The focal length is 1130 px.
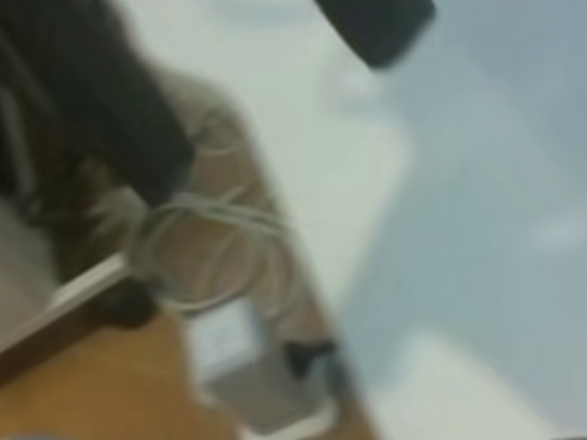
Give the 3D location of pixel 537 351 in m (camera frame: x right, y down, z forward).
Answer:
(0.065, 0.035, 0.304)

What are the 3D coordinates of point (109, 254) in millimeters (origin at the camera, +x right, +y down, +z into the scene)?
(-293, 55, 1793)

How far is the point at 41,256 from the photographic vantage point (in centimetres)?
177.4

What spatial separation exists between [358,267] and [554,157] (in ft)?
0.215

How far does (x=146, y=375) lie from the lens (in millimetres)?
1660

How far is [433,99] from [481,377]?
10.0 centimetres

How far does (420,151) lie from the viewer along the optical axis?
35.5 centimetres

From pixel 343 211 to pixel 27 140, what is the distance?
1.631 meters

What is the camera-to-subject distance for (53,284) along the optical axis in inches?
69.76

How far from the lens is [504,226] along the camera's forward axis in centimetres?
32.9

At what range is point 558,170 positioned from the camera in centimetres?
33.2

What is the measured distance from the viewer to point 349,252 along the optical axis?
0.346m

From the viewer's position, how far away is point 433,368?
31.4 cm

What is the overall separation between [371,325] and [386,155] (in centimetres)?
6.0

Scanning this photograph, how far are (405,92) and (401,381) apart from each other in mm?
102

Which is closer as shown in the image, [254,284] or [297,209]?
[297,209]

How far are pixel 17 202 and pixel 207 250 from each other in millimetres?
316

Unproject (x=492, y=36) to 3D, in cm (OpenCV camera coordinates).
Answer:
(6.4, -5.9, 36.9)

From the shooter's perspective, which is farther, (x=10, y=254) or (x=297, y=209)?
(x=10, y=254)

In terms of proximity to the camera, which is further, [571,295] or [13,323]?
[13,323]

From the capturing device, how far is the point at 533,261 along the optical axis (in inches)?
12.57
